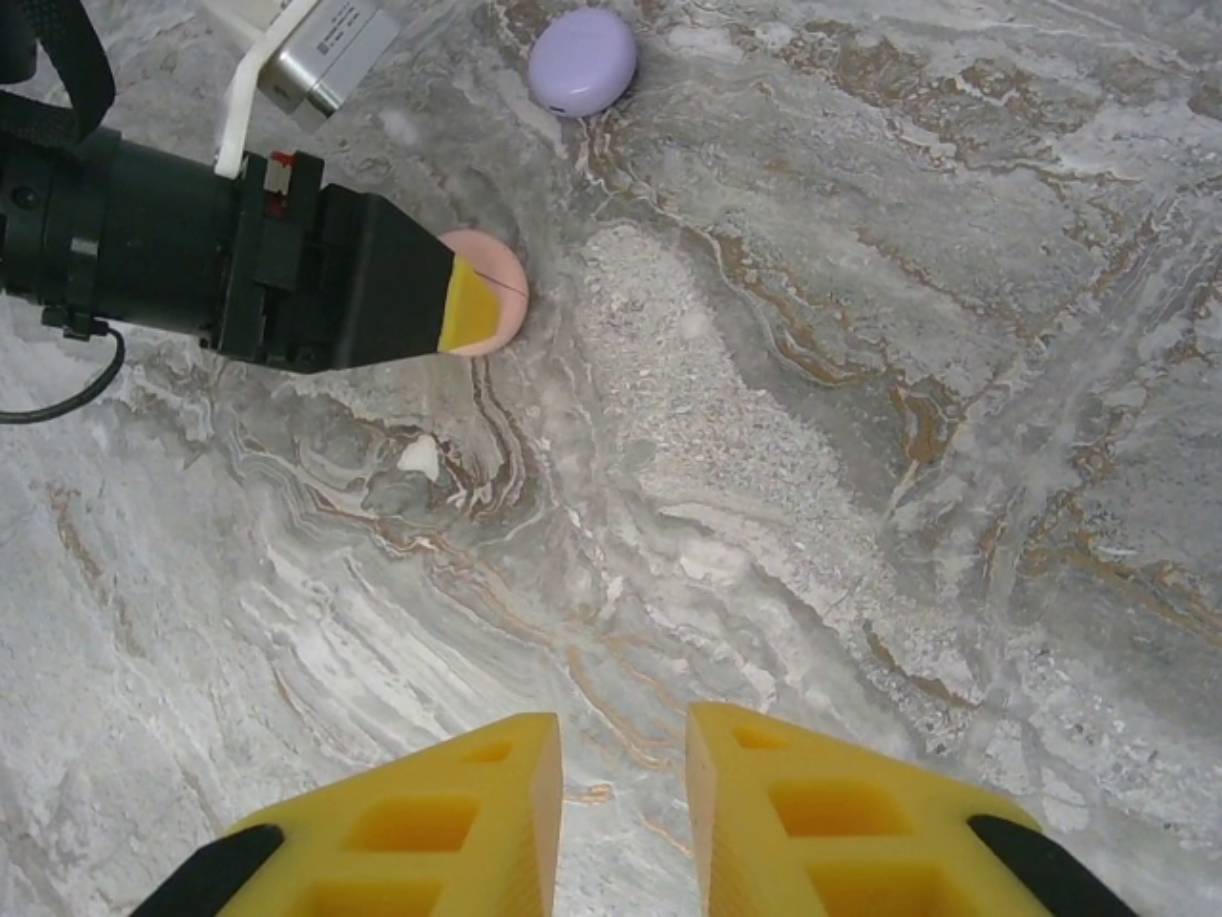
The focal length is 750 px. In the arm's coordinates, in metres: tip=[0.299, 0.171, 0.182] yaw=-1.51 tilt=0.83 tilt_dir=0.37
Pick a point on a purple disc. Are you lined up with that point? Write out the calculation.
Purple disc: at (583, 58)
Going straight down, the gripper lands at: (787, 724)
Offset right in the image: about -0.057 m
Offset up in the image: about 0.275 m
Image right, in the arm's axes = (cos(yaw), sin(yaw)) = (cos(-1.51), sin(-1.51)) = (0.061, -0.998)
Image up, in the arm's axes = (-sin(yaw), cos(yaw)) = (0.998, 0.061)
Move = offset right * image right + offset up * image up = -0.057 * (0.061, -0.998) + 0.275 * (0.998, 0.061) = (0.271, 0.074) m
Goal = tip + move = (0.299, 0.171) + (0.271, 0.074) = (0.570, 0.245) m
Distance to move = sqrt(0.271^2 + 0.074^2) = 0.281 m
Lined up (within 0.02 m)? 0.281 >= 0.02, so no
